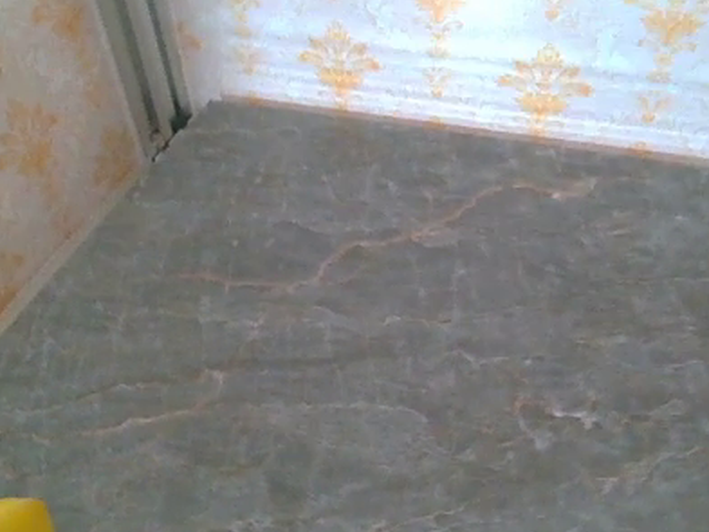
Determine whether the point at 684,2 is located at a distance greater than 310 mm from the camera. yes
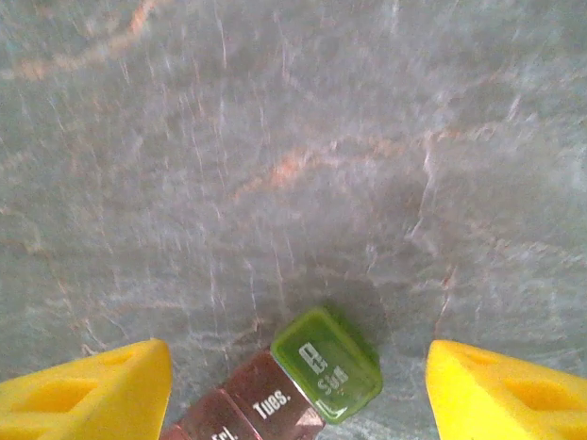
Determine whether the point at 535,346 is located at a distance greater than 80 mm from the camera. yes
